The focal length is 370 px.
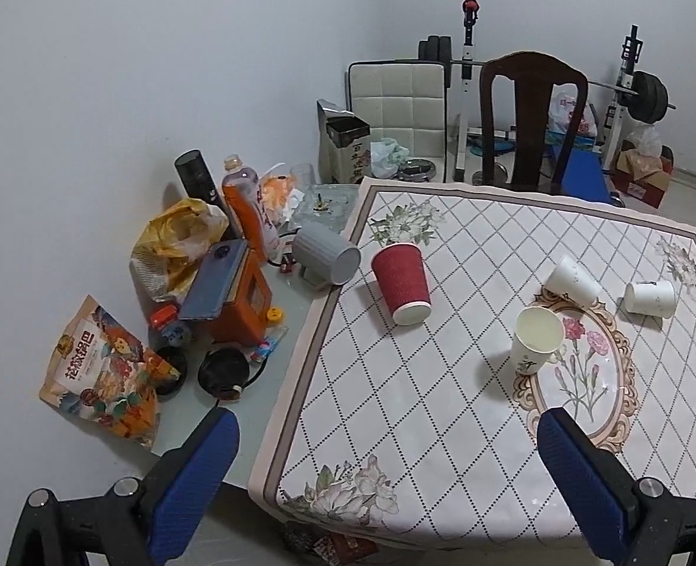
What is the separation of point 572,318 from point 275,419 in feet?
1.666

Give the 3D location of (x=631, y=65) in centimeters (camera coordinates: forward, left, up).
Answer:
(134.1, -159.2, 132.4)

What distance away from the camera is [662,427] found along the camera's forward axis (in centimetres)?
36.5

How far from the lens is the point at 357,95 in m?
1.386

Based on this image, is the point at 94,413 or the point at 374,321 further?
the point at 374,321

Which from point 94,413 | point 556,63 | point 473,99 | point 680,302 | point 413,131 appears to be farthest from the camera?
point 473,99

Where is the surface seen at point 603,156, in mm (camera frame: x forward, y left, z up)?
(1845, -1642, 870)

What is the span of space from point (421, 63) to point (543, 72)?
0.481 meters

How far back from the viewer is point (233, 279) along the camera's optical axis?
529mm

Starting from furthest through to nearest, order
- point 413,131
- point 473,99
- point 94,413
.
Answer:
point 473,99
point 413,131
point 94,413

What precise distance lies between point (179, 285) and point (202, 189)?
0.170m

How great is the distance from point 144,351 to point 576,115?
1509 mm

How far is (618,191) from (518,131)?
4.184 ft

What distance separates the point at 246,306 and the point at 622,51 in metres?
2.352

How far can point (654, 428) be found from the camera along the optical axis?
0.368 m

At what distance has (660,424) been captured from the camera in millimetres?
370

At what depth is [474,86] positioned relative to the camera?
6.361ft

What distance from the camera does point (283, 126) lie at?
0.966 meters

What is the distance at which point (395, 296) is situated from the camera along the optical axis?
1.791ft

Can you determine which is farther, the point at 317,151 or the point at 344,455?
the point at 317,151

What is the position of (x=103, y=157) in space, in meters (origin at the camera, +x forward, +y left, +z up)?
(0.439, 0.378, 0.194)

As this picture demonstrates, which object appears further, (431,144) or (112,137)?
(431,144)

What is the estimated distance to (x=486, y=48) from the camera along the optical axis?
181.4cm
